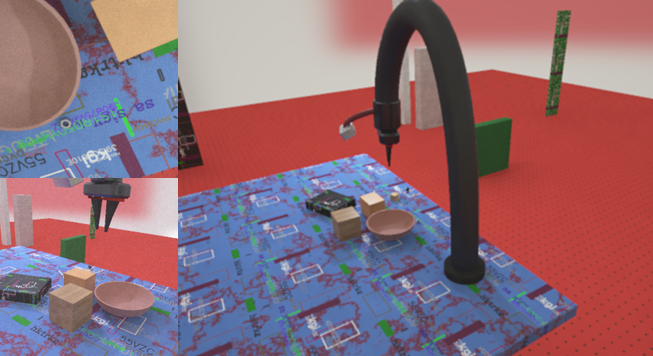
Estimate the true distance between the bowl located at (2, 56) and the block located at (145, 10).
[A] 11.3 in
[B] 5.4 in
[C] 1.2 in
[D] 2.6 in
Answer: [B]
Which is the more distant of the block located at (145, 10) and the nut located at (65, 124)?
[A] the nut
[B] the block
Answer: [A]
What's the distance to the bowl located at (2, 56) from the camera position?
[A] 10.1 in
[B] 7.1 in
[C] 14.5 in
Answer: [A]
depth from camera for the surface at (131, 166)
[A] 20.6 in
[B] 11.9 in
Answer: [B]
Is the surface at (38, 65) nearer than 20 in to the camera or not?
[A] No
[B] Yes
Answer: [B]
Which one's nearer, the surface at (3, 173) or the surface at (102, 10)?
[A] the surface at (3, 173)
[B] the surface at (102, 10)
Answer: [B]
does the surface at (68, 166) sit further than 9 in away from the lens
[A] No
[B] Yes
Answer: [B]
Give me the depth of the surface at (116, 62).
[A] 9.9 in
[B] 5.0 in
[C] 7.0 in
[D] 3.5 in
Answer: [A]
